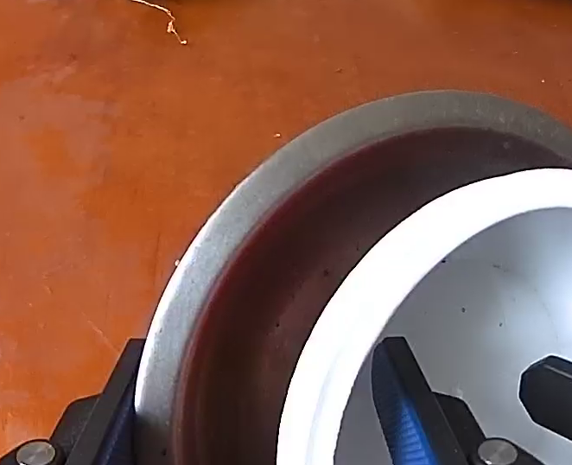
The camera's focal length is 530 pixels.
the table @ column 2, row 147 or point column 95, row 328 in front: Point column 95, row 328
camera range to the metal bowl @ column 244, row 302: 4.2 in
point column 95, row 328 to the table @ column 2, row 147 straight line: 3.8 in
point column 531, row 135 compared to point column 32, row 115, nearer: Point column 531, row 135
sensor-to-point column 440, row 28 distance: 11.9 in
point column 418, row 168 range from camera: 4.5 in
